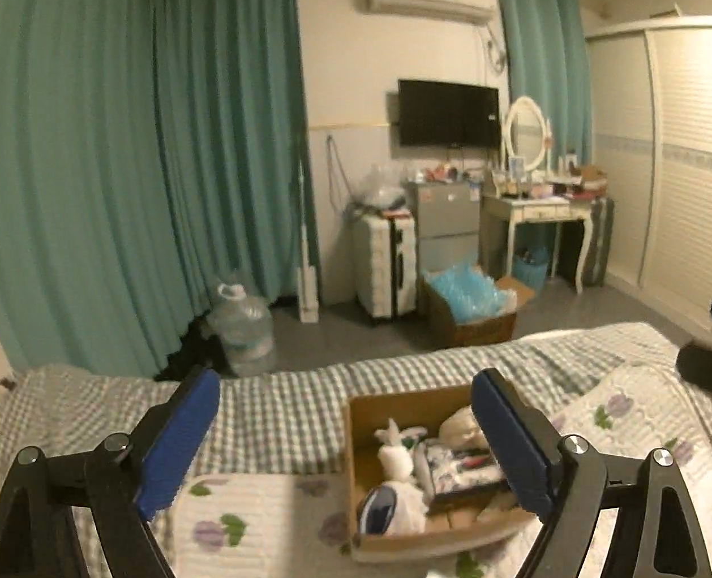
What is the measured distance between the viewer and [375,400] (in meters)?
0.399

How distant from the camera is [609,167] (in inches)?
79.23

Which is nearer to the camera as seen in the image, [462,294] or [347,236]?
[462,294]

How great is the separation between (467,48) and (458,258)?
4.616 feet

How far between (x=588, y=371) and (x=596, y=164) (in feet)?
8.083

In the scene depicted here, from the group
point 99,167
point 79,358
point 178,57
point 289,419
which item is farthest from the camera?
point 178,57

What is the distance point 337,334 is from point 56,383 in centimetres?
153.3

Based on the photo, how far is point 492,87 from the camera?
187.0 centimetres

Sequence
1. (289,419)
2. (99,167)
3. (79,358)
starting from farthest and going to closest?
(99,167), (79,358), (289,419)

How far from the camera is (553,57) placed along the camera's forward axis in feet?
5.918

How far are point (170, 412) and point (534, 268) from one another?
2221 mm

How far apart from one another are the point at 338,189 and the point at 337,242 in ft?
1.069

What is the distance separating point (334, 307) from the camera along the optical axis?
2231 mm

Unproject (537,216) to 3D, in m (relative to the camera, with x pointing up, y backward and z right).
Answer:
(0.426, -1.879, 1.103)

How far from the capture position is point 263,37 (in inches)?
63.77

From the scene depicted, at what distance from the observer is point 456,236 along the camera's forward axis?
188.3 cm

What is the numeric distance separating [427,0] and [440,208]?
1323 millimetres

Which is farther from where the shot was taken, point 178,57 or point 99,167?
point 178,57

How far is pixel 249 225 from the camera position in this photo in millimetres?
2065

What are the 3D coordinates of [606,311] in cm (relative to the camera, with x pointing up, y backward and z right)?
(-16.3, -186.0, 164.0)

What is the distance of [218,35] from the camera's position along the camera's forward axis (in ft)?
5.089

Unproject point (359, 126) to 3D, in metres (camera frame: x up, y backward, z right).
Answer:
(0.958, -1.909, 0.025)

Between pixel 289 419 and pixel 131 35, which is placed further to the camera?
pixel 131 35
